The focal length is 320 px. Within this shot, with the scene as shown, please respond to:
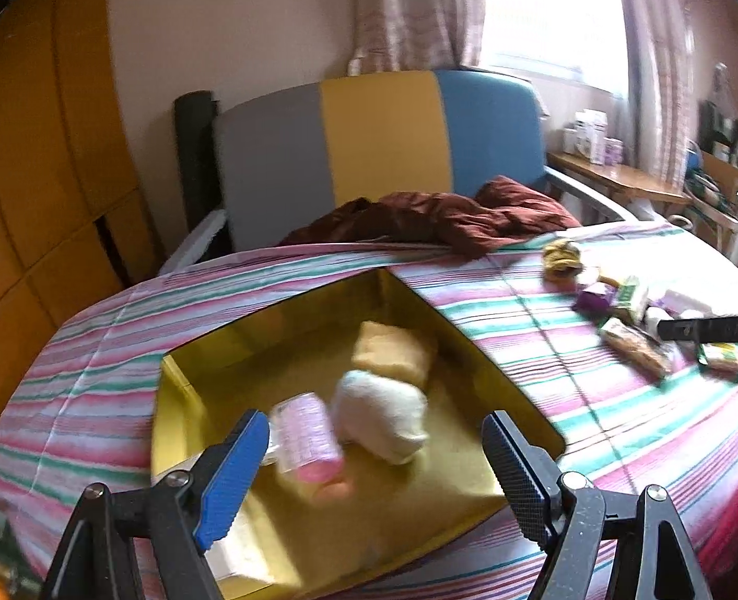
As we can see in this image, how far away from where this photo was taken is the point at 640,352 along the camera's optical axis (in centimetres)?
25.3

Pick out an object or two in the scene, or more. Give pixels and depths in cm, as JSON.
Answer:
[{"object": "yellow cloth roll", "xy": [392, 352], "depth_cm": 27.6}, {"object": "headboard", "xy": [376, 137], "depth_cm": 91.1}, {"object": "gold box", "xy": [467, 356], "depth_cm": 26.0}, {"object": "pink bottle", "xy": [308, 438], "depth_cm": 21.2}, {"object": "white cloth roll", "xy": [384, 417], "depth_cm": 20.4}, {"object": "brown cloth", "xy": [444, 216], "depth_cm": 46.2}]

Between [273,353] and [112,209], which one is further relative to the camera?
[112,209]

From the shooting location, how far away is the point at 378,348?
0.281 meters

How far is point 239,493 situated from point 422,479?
0.172 metres

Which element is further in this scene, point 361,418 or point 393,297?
point 393,297

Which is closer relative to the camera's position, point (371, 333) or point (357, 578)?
point (357, 578)

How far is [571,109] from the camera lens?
110.5 cm

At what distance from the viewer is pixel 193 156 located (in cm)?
95.4

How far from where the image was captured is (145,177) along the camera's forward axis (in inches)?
43.69

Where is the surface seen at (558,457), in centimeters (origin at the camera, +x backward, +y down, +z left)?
(-16.2, 9.9, -12.2)

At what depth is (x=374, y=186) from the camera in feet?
3.169

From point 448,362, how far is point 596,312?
22.6cm

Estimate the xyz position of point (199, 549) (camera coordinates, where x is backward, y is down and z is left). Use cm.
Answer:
(-4.7, 5.4, 3.8)

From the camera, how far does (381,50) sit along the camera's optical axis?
0.916 m

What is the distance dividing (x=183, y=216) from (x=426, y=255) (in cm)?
123.7

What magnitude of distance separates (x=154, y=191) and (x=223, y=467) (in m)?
1.523

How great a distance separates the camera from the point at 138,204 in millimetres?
1088
